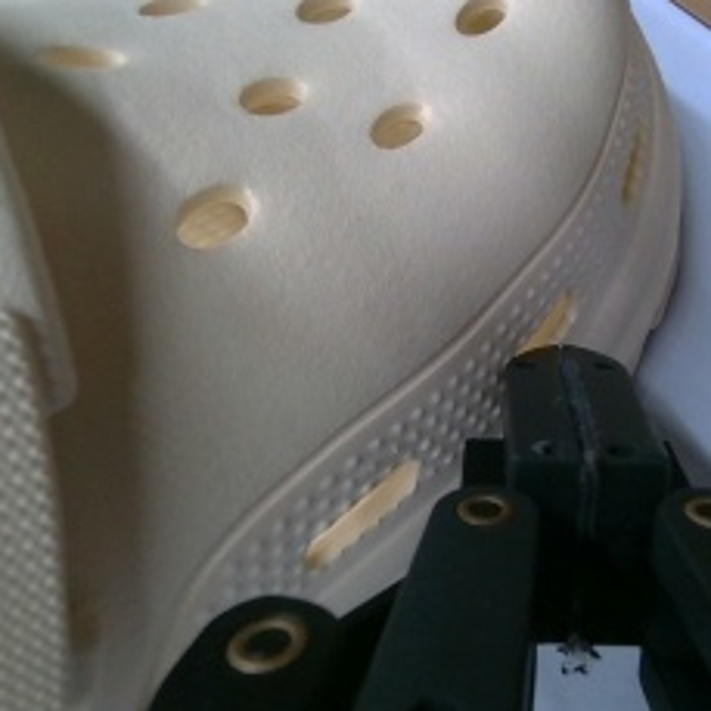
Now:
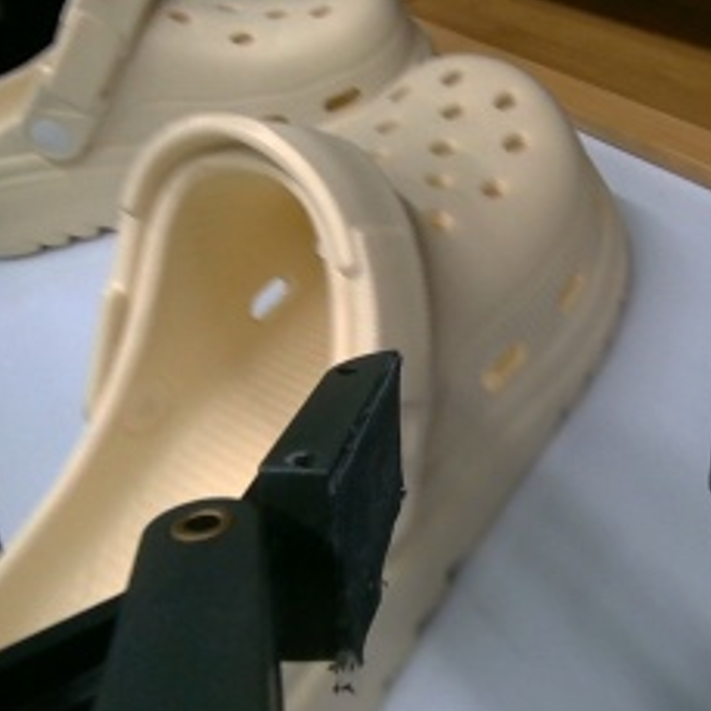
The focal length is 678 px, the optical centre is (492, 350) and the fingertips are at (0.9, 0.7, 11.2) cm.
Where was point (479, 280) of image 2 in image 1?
[311, 358]
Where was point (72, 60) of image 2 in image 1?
out of view
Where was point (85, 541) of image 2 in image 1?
out of view
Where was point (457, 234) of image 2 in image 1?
[265, 250]
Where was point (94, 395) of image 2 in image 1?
out of view
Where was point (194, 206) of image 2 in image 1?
out of view
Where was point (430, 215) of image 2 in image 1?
[196, 205]
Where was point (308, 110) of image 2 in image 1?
out of view
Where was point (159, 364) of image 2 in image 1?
out of view
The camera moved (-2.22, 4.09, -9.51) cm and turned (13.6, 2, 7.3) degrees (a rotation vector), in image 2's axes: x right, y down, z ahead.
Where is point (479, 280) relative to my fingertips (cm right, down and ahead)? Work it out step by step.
Match in image 1: (311, 358)
Lens distortion: small
Corrected for the turn = (311, 358) rotated by (-13.6, -2, -7.3) degrees = (291, 549)
Disparity in y = 549 - 280 = 269 px
Pixels from centre = 549 - 350 = 199 px
Depth = (focal length · move down - pixels from centre · move ahead) / disparity = (678 · 4.09 - 199 · (-9.51)) / 269 = (2773.02 - (-1892.49)) / 269 = 4665.51 / 269 = 17.3 cm
Right of the camera = (x - centre x) · depth / focal length = (479 - 492) · 17.3 / 678 = -0.3 cm
Down from the camera = (y - centre y) · depth / focal length = (280 - 350) · 17.3 / 678 = -1.8 cm
Offset = (right, down, depth) - fingertips = (-0.3, -1.8, 17.3) - (0.9, 0.7, 11.2) = (-1.2, -2.5, 6.1) cm
If I closed now, would that point be between the fingertips? no
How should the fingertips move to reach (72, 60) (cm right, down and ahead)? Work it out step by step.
Match in image 1: out of view, so can't triangulate
Estimated depth ≈ 26.9 cm
Right of the camera ≈ -16.9 cm
Down from the camera ≈ -11.6 cm
Offset = (right, down, depth) - fingertips = (-16.9, -11.6, 26.9) - (0.9, 0.7, 11.2) = (-17.8, -12.3, 15.7) cm
If I closed now, would that point be between the fingertips? no
